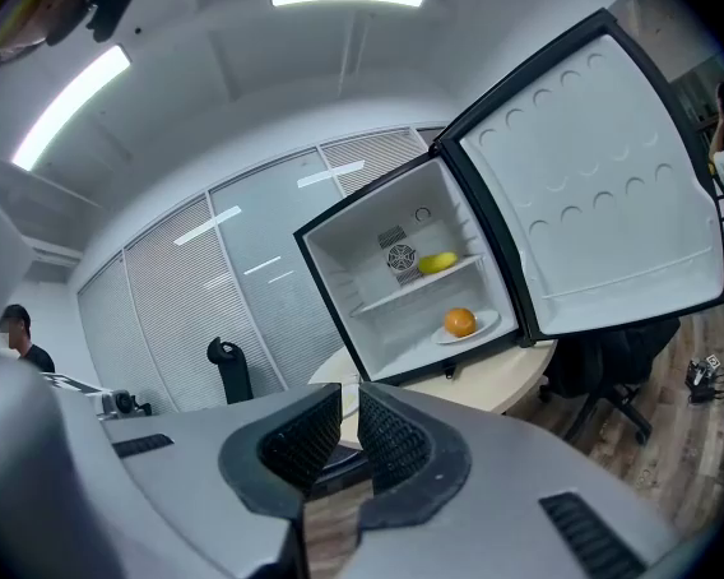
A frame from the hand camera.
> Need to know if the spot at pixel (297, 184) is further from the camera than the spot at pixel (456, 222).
yes
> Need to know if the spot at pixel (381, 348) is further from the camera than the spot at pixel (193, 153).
no
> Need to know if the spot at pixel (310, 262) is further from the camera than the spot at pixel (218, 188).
no
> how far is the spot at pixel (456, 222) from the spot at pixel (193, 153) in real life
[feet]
Straight line: 8.1 ft.
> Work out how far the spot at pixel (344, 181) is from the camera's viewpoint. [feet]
5.2 ft, roughly.
